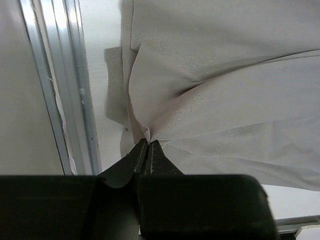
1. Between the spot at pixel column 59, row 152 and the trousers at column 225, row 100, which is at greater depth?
The spot at pixel column 59, row 152.
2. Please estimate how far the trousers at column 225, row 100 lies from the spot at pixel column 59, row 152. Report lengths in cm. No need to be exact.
22 centimeters.
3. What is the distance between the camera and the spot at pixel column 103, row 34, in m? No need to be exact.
0.17 meters.
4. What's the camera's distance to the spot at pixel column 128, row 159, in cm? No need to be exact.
10 centimeters.
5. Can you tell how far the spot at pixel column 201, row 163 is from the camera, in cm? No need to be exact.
24 centimeters.
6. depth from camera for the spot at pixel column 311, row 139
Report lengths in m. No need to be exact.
0.25 meters.
